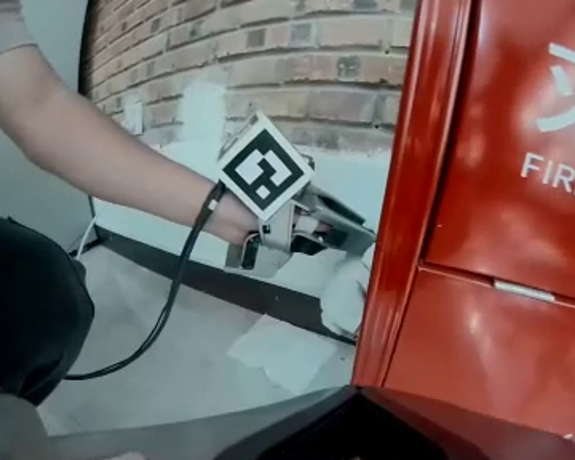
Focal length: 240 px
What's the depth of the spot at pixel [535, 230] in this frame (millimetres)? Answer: 73mm from the camera.
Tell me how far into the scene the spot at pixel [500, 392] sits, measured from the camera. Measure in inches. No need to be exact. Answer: The depth is 4in.
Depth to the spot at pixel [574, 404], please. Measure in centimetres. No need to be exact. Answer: The depth is 6cm.
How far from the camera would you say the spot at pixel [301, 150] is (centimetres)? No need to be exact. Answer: Depth: 44cm.
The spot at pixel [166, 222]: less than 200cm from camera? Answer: yep
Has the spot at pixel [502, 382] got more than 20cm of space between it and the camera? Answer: nope
